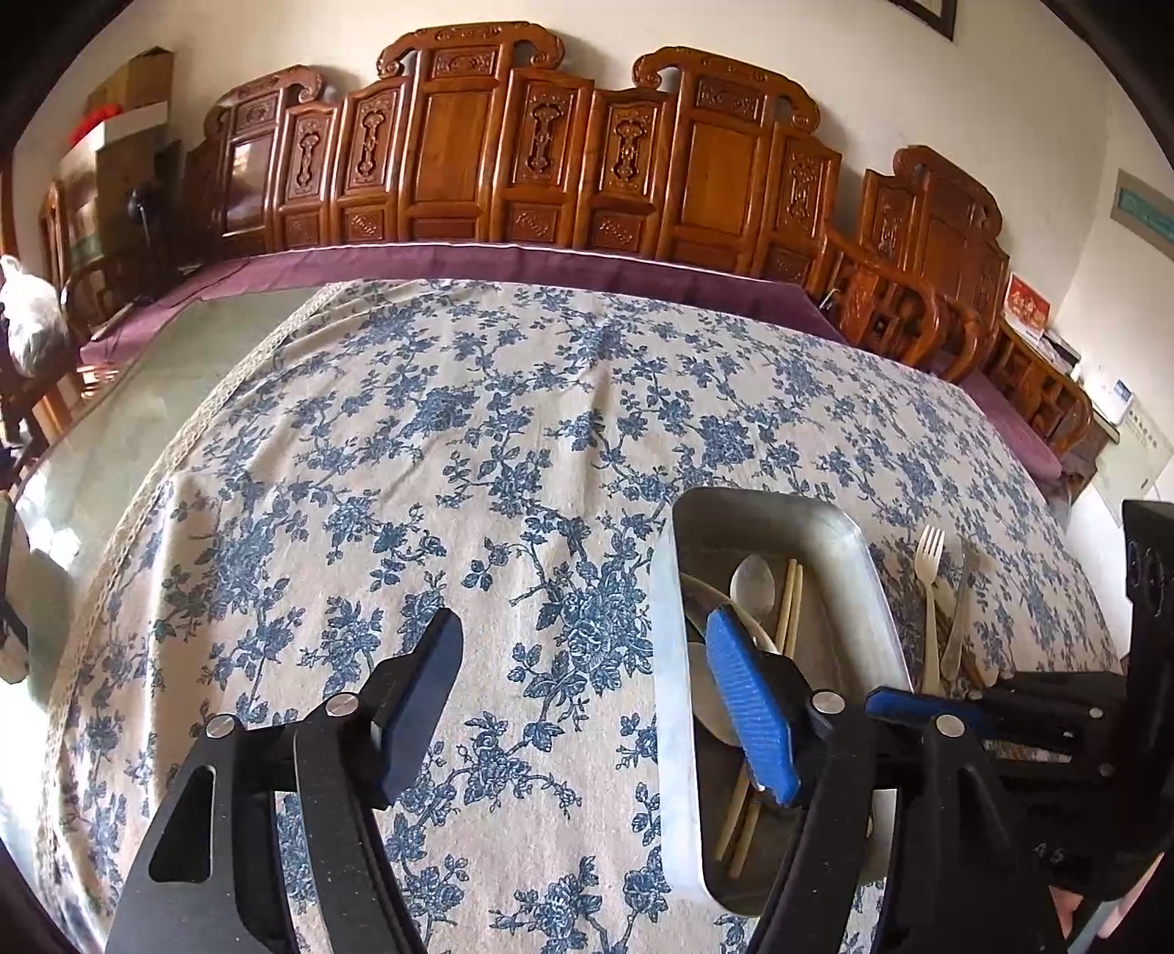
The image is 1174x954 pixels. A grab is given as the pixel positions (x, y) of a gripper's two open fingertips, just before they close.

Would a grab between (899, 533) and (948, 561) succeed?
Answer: Yes

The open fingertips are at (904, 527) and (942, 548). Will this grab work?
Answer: Yes

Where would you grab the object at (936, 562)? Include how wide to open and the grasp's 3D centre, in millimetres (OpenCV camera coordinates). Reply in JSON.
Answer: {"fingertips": [[897, 535], [949, 565]], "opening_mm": 64, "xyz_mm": [282, 42, 297]}

